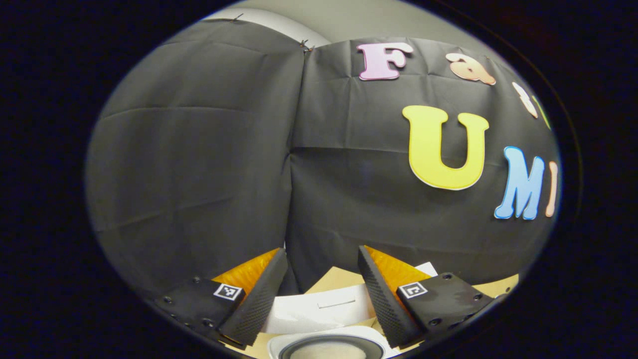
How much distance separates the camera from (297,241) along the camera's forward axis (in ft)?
2.760

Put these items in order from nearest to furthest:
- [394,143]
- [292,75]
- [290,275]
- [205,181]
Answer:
[205,181], [394,143], [292,75], [290,275]

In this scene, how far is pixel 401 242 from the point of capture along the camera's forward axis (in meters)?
0.553

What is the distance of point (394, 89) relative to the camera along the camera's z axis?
0.515 m

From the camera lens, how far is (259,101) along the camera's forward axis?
0.593m

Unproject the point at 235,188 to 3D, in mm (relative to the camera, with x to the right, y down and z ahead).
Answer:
(-340, 30, 580)

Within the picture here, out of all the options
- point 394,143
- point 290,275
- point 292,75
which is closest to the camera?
point 394,143

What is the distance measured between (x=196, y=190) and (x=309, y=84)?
0.808 meters

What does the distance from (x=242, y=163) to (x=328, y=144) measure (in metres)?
0.384

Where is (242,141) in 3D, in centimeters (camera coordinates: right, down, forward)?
(-31.2, -18.5, 57.7)

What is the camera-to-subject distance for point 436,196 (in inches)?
18.70

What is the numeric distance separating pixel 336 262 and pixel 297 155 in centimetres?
65.9

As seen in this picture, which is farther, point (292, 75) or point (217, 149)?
point (292, 75)

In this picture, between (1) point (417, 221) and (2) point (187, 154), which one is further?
(1) point (417, 221)

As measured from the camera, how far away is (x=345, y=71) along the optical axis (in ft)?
2.025

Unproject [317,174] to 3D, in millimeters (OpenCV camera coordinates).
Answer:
(-8, -40, 744)

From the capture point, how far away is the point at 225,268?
54.1 cm

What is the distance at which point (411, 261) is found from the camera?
525 millimetres

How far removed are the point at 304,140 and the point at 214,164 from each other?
445 mm

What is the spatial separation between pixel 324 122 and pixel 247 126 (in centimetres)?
34.8

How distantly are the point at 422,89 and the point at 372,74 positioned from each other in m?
0.253

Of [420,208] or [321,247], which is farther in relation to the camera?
[321,247]

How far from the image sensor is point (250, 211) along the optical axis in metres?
0.645
